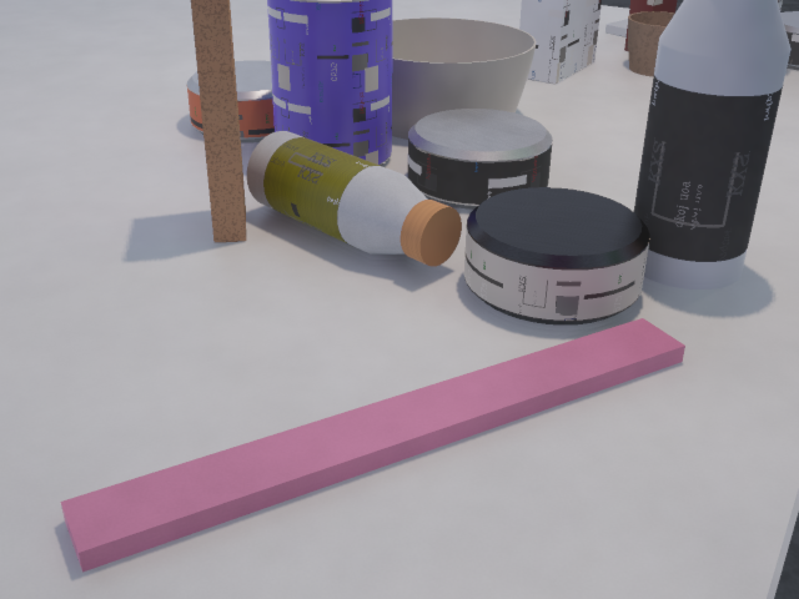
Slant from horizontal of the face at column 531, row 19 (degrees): 90°
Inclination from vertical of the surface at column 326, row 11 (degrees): 0°
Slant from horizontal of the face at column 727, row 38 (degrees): 64°
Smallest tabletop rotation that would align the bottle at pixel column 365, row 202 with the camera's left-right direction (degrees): 44°
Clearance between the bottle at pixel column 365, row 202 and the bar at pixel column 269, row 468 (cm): 8.4 centimeters
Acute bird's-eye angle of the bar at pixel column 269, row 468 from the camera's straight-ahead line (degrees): 60°
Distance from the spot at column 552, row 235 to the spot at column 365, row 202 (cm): 9.3 centimeters
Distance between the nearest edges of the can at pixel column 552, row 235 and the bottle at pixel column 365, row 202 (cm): 0.4 centimeters
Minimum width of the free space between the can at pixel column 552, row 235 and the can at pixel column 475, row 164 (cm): 4.5 centimeters
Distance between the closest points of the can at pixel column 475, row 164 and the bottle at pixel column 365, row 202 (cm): 4.1 centimeters
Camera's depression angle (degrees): 29°
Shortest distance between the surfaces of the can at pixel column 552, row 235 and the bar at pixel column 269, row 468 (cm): 1.3 centimeters
